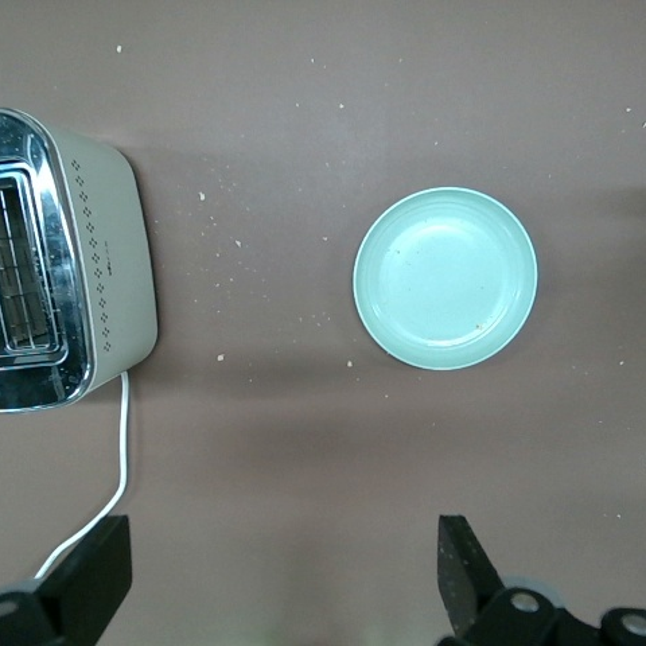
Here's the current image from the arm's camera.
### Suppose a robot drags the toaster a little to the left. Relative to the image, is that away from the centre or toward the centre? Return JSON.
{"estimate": "away from the centre"}

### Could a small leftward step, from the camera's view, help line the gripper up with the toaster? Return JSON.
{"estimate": "yes"}

